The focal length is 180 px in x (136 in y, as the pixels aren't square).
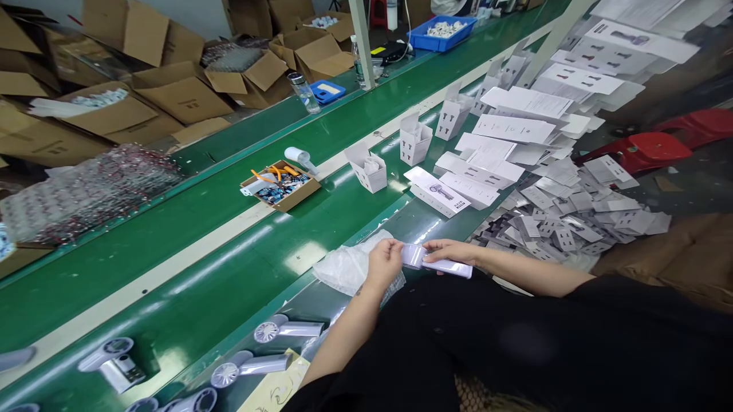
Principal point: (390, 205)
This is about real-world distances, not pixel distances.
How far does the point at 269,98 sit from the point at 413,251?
8.428 feet

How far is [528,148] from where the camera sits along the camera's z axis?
567 mm

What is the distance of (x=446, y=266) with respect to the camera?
1.257ft

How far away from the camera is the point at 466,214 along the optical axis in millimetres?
661

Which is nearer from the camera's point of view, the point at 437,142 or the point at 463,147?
the point at 463,147

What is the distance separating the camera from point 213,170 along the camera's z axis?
0.762 meters

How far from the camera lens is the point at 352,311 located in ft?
0.970

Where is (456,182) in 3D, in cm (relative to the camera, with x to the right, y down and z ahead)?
(22.5, -10.6, 61.2)

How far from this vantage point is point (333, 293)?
1.725 ft

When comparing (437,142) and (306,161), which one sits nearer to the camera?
(306,161)

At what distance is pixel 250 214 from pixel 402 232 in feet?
1.849

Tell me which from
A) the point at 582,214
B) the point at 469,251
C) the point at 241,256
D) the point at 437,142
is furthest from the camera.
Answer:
the point at 582,214

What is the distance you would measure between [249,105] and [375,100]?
1.962 meters

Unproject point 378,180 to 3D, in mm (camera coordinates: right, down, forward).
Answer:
(-43, -112, 612)

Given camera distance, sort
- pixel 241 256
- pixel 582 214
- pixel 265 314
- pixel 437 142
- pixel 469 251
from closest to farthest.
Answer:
pixel 469 251
pixel 265 314
pixel 241 256
pixel 437 142
pixel 582 214

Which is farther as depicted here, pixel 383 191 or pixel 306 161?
pixel 383 191

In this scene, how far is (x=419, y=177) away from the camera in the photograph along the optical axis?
615mm

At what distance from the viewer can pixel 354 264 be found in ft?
1.657

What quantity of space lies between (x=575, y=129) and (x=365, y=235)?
0.759 m

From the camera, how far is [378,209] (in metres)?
0.685

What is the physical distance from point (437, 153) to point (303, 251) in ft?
2.682

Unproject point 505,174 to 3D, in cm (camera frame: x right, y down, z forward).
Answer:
(34.4, -12.3, 53.9)

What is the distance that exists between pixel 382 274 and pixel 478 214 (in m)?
0.484
